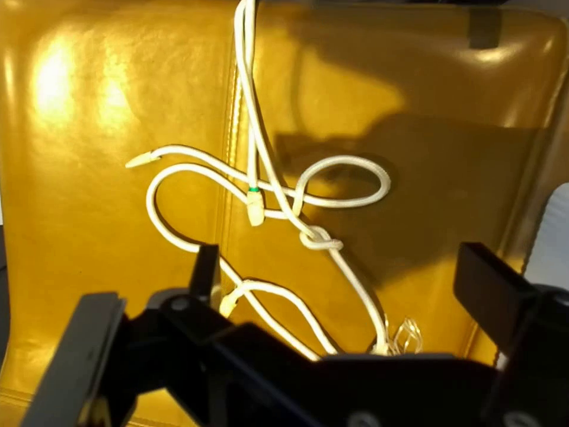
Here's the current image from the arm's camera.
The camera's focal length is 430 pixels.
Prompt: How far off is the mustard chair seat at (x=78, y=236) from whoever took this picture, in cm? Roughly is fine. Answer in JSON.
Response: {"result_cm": 39}

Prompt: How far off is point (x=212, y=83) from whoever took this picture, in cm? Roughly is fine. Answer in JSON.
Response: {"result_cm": 34}

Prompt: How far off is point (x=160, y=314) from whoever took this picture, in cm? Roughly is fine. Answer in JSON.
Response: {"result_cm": 11}

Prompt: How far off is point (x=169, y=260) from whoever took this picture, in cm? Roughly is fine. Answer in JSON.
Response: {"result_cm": 39}

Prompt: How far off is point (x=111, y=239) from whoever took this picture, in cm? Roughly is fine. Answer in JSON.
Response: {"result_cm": 39}

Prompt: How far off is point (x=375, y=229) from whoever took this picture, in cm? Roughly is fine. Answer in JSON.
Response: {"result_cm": 34}

